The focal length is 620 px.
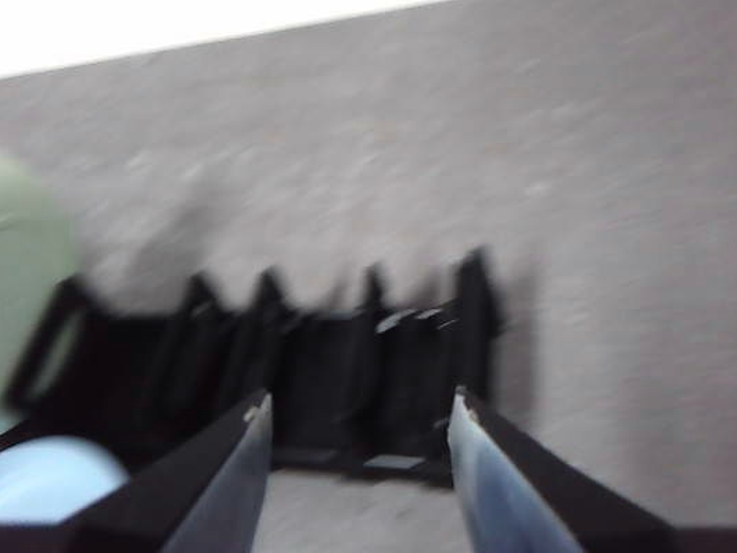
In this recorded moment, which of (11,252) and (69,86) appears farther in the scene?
(69,86)

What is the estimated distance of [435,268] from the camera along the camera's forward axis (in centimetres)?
45.8

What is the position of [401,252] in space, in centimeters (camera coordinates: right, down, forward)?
(2.5, -1.8, 47.6)

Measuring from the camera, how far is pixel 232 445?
0.100 m

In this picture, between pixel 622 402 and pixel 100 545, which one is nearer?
pixel 100 545

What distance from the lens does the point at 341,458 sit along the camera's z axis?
36.7cm

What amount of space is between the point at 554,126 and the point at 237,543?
464mm

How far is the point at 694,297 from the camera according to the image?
384mm

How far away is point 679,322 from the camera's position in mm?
379

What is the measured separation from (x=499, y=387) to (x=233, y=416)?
11.78 inches

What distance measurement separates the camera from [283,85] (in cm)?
65.7

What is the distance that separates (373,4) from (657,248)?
432mm

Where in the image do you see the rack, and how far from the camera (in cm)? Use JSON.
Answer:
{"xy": [323, 372], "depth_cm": 41.9}

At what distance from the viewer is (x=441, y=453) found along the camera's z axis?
13.79 inches

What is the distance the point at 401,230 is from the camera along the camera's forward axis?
48.9 centimetres

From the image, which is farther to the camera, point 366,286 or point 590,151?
point 590,151

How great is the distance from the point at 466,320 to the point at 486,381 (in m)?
0.047

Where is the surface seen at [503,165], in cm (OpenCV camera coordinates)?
(10.7, -8.8, 49.6)

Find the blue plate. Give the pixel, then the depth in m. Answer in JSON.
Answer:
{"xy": [20, 481], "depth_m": 0.438}
